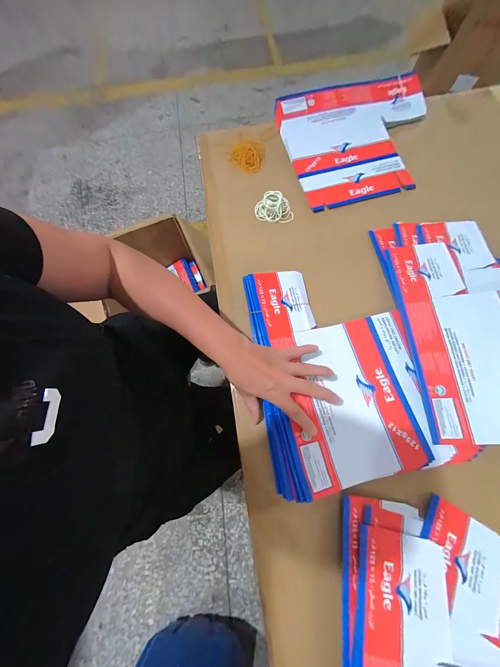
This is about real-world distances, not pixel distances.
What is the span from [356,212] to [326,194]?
2.95 inches

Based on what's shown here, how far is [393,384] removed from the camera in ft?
1.283

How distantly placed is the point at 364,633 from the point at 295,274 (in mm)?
491

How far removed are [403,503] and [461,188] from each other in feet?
2.402

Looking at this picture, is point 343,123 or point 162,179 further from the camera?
point 162,179

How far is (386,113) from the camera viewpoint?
1.868 feet

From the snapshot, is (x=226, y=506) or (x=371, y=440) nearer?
(x=371, y=440)

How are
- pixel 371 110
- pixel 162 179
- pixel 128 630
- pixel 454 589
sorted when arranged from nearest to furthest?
1. pixel 454 589
2. pixel 371 110
3. pixel 128 630
4. pixel 162 179

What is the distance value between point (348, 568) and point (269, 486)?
13.3 centimetres

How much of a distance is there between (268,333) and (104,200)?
190.4 cm

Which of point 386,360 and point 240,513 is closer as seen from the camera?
point 386,360

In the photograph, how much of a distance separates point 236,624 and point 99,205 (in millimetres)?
2349

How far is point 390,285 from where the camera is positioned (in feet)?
1.463

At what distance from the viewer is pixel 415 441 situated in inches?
14.07

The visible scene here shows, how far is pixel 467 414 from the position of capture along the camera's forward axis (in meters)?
0.356

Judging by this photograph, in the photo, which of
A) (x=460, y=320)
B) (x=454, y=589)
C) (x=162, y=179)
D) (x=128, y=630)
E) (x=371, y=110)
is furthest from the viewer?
(x=162, y=179)

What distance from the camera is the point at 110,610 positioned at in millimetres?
890

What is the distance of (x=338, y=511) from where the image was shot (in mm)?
334

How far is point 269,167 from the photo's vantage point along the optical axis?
0.545m

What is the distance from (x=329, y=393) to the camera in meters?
0.336

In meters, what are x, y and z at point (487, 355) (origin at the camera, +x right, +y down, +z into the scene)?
(0.374, 0.034, 0.375)

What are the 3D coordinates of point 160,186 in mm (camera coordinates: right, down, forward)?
(-640, -1053, 1700)

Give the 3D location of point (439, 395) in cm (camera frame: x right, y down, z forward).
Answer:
(29.2, 9.6, 36.7)
